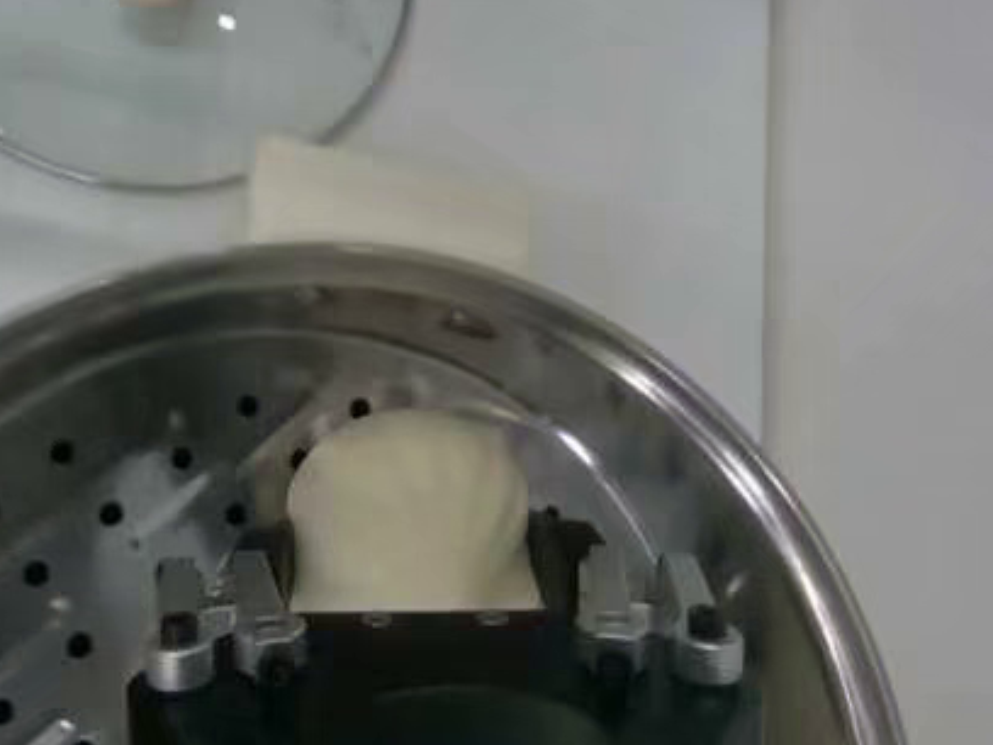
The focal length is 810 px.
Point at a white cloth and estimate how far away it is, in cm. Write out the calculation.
Pixel: (385, 203)
Edge pixels: (247, 187), (527, 222)
Size in pixels = √((527 − 247)² + (222 − 187)²) = 282 px
Physical size ≈ 7.7 cm
Depth = focal length × physical size ÷ size in pixels = 810 × 7.7 ÷ 282 = 22.1 cm
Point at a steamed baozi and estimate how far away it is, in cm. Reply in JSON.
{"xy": [405, 519], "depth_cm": 22.5}
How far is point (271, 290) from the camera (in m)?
0.210
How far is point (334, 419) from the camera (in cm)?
24.8
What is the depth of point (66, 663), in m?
0.218
